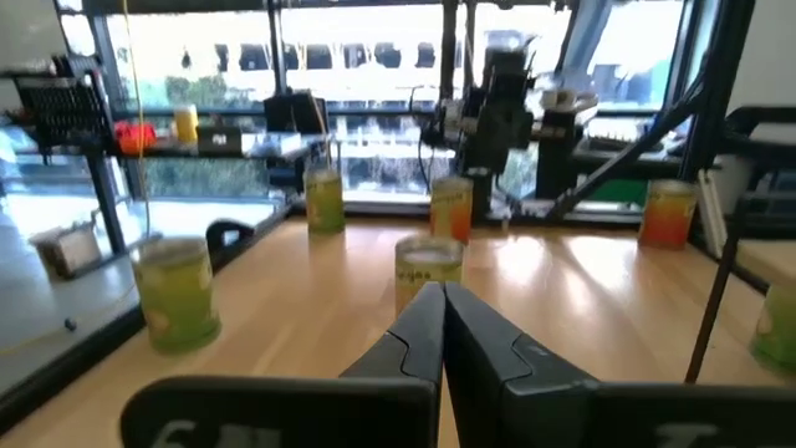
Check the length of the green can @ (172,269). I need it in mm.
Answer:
~115 millimetres.
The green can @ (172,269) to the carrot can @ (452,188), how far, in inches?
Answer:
~15.5 inches.
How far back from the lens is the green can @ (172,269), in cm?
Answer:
~36.9 centimetres.
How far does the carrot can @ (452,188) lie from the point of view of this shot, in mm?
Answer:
~617 millimetres.
